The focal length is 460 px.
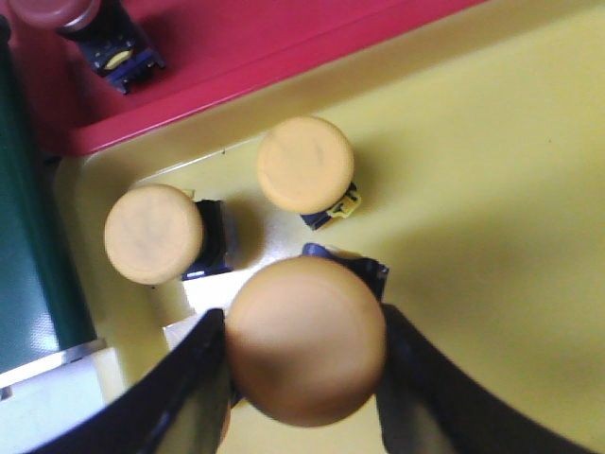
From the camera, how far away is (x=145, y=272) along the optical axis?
17.9cm

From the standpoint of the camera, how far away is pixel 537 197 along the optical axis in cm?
24.0

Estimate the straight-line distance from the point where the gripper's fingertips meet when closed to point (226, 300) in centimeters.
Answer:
14.1

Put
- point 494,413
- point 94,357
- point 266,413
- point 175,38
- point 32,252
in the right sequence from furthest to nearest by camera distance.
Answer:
point 175,38 > point 94,357 > point 32,252 > point 266,413 > point 494,413

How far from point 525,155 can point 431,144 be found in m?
0.05

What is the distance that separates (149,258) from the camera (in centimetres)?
17.9

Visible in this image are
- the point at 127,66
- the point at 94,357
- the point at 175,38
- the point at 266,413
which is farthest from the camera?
the point at 175,38

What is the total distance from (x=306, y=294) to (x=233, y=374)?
0.077 ft

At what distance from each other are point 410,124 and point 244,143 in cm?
9.2

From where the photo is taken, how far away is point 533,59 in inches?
9.82

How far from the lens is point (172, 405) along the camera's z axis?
0.243ft

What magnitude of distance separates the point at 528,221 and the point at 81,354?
217 mm

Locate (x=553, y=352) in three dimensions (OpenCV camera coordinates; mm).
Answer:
(124, 67, 230)

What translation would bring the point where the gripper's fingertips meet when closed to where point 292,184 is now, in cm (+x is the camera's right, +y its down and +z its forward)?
(-0.6, -4.4, 6.8)

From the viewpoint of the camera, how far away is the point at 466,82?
0.824 feet

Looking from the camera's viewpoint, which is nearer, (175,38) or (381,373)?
(381,373)

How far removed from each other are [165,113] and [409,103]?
0.13m

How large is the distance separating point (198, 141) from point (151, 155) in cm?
2.6

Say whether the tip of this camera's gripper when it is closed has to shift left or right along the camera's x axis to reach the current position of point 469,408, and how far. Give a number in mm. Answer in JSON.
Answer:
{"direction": "right", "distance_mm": 23}

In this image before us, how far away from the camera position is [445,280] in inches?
9.44

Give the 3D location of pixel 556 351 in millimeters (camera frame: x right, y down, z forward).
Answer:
(126, 66, 230)

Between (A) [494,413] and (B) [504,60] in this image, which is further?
(B) [504,60]

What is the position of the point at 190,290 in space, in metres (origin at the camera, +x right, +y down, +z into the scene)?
(-0.059, 0.040, 0.252)

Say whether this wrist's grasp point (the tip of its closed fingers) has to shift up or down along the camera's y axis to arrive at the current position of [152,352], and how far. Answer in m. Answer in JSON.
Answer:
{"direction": "down", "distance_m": 0.038}

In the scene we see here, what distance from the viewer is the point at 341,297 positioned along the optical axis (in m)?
0.10

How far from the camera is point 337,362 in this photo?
0.317 feet

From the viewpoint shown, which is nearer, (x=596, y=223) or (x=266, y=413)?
(x=266, y=413)
